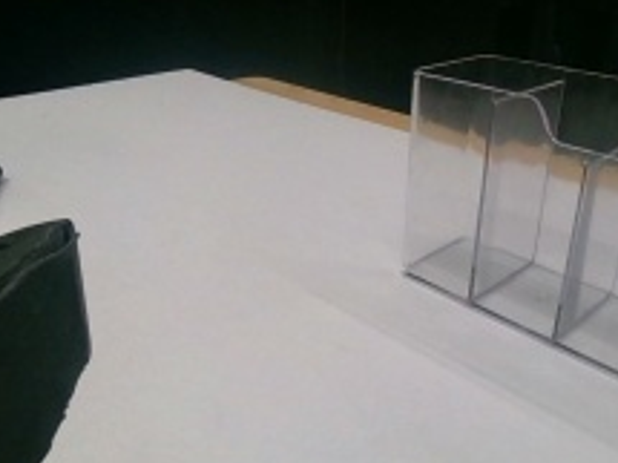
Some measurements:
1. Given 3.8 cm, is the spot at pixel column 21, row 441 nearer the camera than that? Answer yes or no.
No
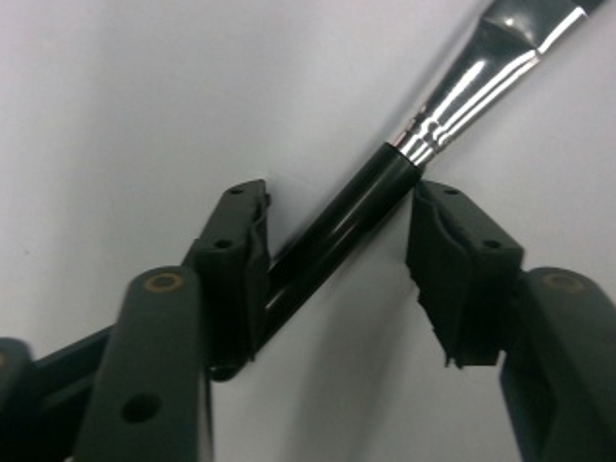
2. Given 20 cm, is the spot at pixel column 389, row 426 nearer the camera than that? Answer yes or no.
Yes
